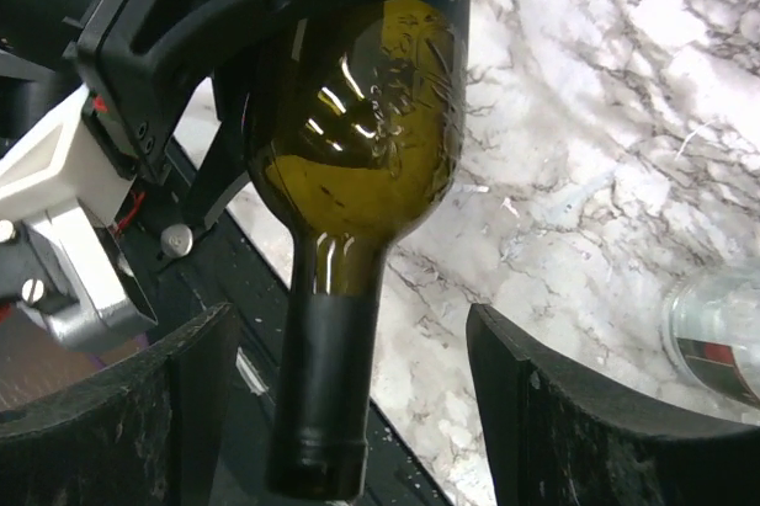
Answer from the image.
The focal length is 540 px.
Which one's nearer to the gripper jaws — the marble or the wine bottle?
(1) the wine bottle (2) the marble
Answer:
(1) the wine bottle
